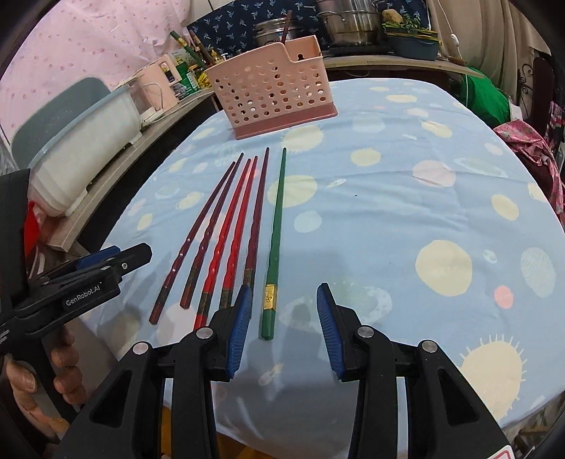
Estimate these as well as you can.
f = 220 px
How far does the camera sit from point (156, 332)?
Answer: 16.3 cm.
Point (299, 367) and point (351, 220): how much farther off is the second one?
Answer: 5.8 cm.
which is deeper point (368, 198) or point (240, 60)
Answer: Point (240, 60).
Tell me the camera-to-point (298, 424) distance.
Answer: 9.4 cm.
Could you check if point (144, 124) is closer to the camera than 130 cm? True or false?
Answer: True.
